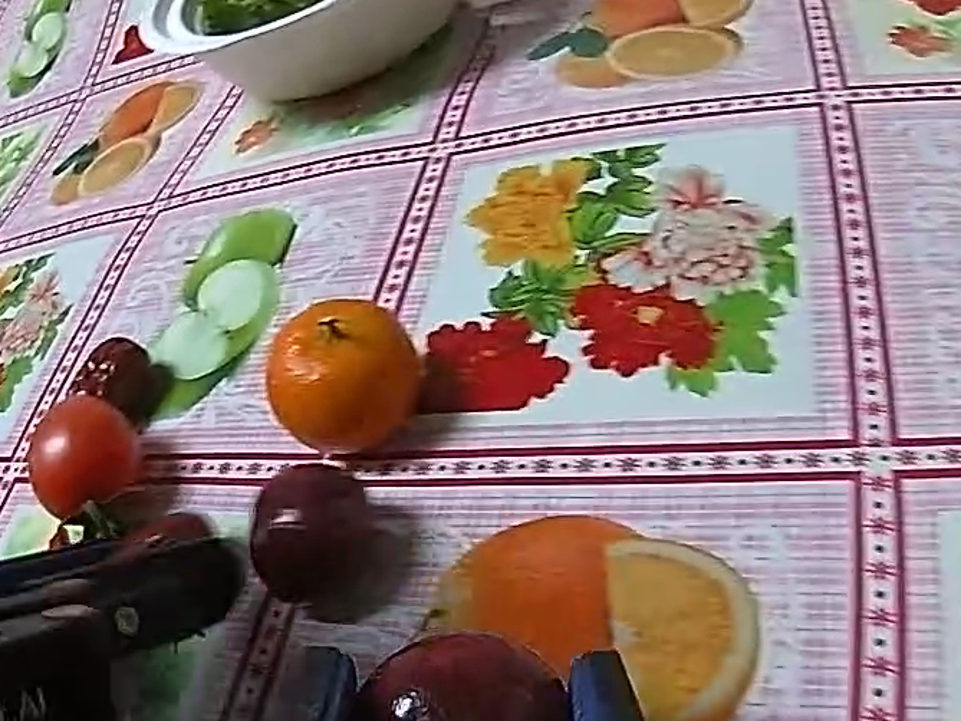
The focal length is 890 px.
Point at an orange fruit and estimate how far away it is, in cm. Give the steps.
Position in the image: (341, 362)
Opposite edges: (265, 375), (420, 375)
Size in pixels = 420 - 265 = 155 px
True size: about 3.5 cm
Distance from the camera = focal length * true size / size in pixels = 890 * 3.5 / 155 = 20.1 cm
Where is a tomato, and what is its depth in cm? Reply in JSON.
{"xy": [85, 453], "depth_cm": 20.8}
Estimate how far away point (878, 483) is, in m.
0.155
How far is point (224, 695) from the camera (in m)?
0.178
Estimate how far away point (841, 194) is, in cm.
20.1
